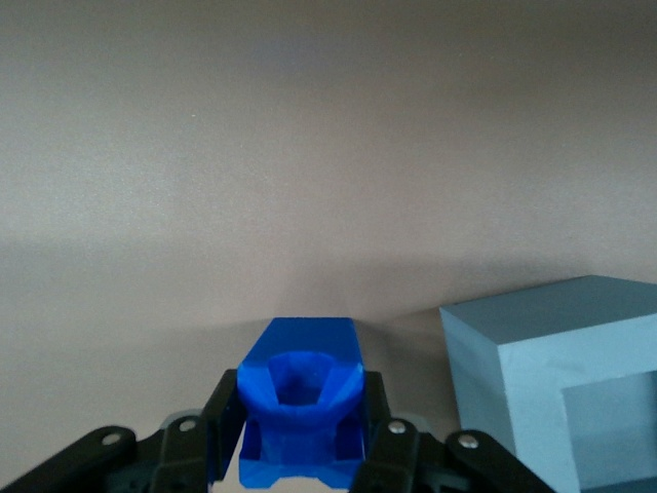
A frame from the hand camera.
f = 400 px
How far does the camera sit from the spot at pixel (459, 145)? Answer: It's about 21.8 cm away.
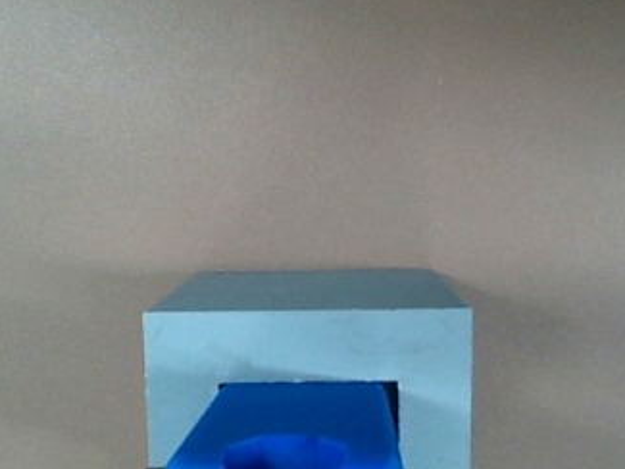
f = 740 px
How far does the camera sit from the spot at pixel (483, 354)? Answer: It's about 28.2 cm away.
